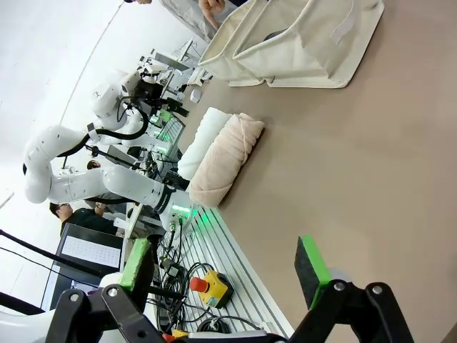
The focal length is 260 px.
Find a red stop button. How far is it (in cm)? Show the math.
Location: (203, 286)
Opposite edges: (190, 282), (208, 288)
Apparent size = sqrt((208 - 190)^2 + (288 - 282)^2) = 19 px
True size ≈ 4.9 cm
Depth = focal length * true size / apparent size = 260 * 4.9 / 19 = 67.1 cm
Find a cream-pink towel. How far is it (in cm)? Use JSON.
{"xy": [231, 156], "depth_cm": 53.6}
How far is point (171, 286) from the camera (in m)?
0.926
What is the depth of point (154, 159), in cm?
211.4
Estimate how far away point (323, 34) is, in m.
0.330
